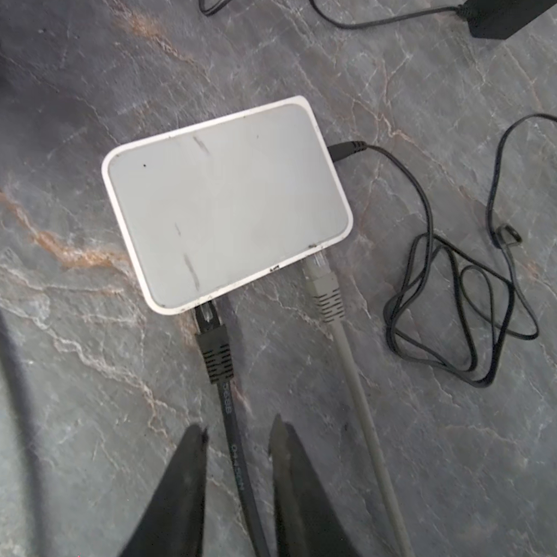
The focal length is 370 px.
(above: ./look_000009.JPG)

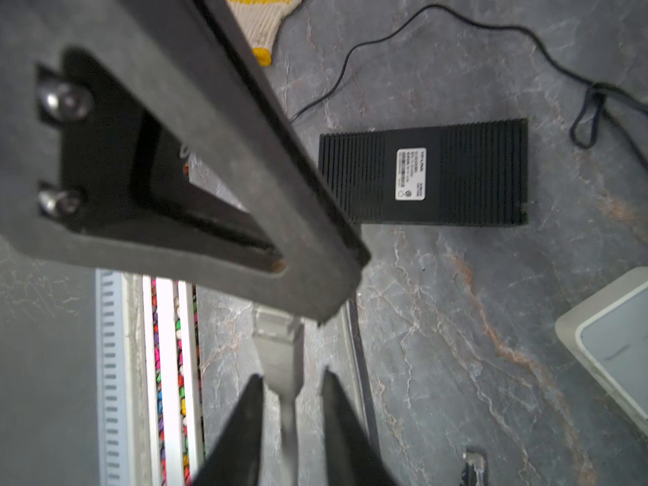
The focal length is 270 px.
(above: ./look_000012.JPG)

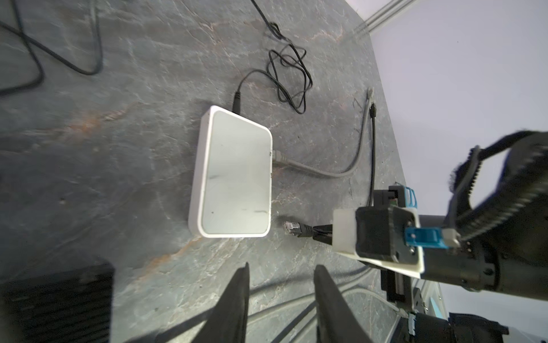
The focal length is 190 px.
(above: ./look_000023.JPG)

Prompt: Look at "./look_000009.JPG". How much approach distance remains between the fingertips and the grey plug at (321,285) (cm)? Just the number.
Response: 9

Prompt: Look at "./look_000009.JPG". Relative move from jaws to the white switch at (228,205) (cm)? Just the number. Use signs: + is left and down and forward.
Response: [+0, -3, +9]

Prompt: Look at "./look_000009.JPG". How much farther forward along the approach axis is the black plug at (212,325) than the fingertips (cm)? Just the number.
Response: 6

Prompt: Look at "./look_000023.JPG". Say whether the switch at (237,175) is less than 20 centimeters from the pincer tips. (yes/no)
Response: Yes.

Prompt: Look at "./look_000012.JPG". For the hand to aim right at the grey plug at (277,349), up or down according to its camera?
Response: up

